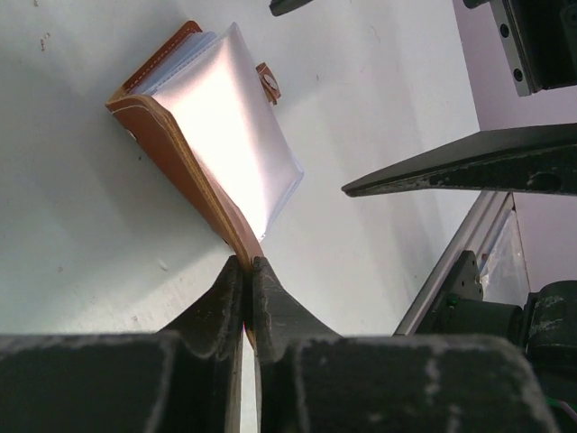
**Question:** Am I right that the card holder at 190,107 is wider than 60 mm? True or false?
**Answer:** true

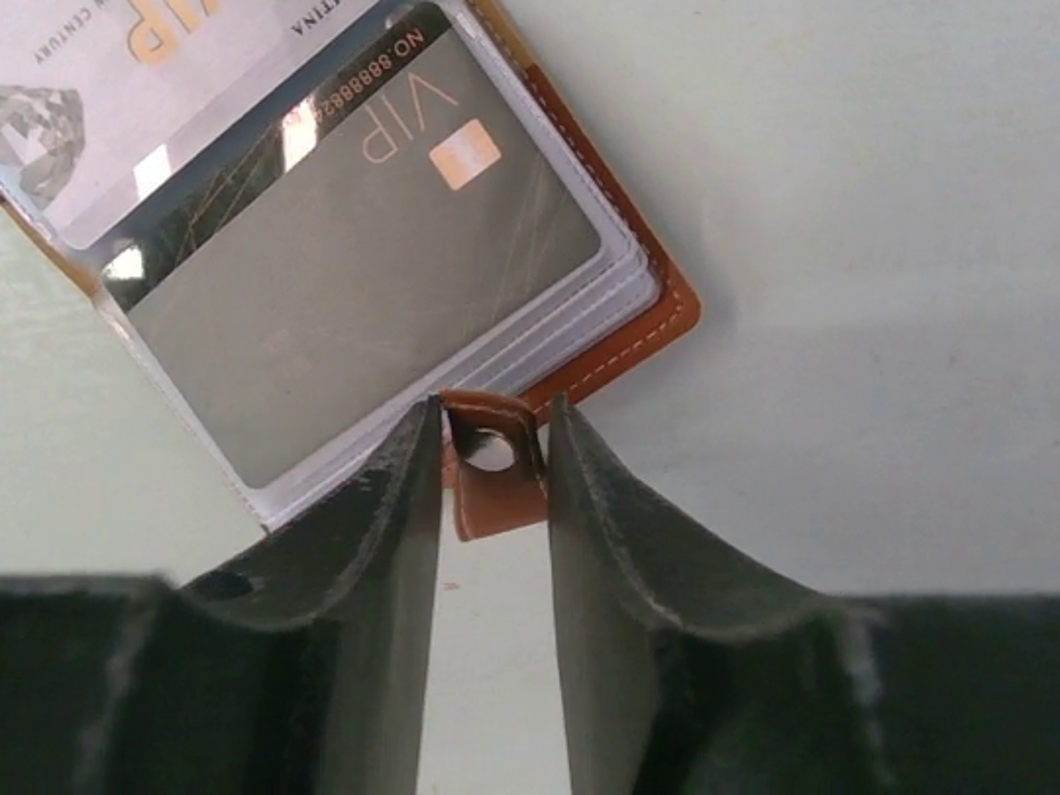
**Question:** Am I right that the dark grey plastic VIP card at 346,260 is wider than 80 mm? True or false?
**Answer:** false

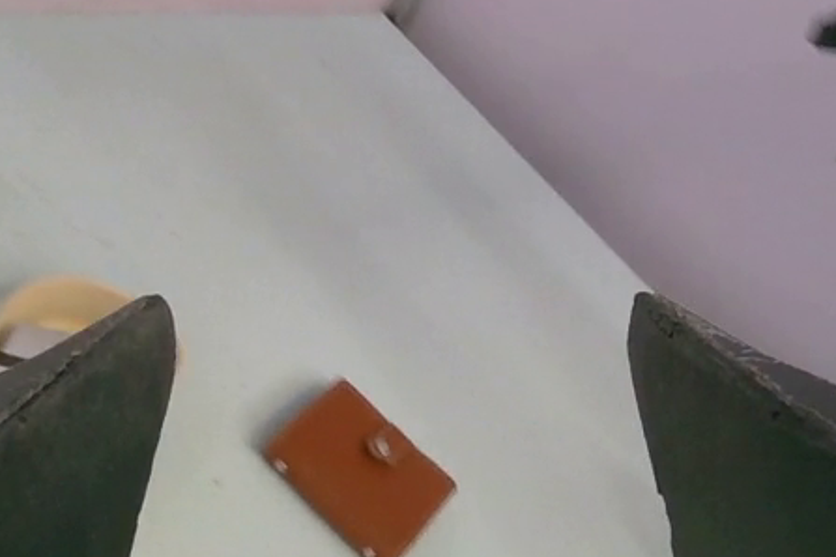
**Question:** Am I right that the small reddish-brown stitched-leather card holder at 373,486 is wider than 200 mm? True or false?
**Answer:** false

